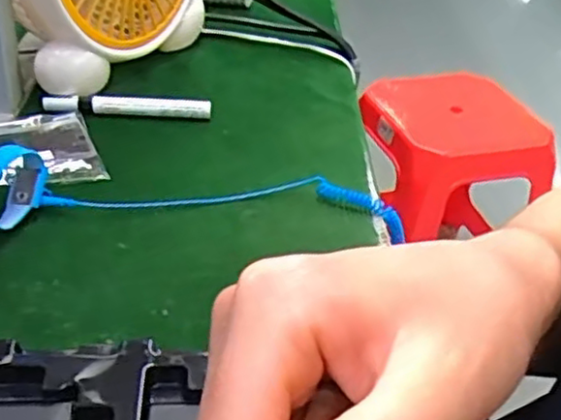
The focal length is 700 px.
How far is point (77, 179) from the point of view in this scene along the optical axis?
0.506 meters

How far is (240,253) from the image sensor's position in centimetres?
46.0

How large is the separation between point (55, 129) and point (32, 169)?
86 mm

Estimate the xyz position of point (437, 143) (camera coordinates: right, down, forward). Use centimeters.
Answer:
(27.6, -11.7, 124.0)

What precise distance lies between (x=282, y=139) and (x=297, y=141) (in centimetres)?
1.3

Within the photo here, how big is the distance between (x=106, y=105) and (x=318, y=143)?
184mm

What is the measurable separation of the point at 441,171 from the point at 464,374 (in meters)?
1.065

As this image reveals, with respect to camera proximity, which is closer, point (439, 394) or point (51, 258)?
point (439, 394)

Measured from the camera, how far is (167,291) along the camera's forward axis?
0.429 meters

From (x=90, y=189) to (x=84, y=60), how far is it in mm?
146

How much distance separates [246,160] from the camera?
0.565m

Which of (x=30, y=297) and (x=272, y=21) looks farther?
(x=272, y=21)

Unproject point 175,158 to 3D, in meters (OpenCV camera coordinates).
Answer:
(-0.083, -0.041, 0.549)

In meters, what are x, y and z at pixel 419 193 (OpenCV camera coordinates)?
(0.236, -0.029, 1.198)

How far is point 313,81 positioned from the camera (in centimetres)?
68.5

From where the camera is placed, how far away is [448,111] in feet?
4.140

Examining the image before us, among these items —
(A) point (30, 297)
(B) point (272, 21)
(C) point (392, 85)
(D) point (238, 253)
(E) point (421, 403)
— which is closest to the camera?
(E) point (421, 403)

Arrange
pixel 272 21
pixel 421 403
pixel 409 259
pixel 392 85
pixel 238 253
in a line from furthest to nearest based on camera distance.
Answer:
1. pixel 392 85
2. pixel 272 21
3. pixel 238 253
4. pixel 409 259
5. pixel 421 403

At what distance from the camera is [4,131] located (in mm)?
551

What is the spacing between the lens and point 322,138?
60.1 cm

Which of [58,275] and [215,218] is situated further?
[215,218]

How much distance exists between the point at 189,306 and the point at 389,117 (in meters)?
0.899

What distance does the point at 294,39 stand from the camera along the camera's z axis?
2.390ft
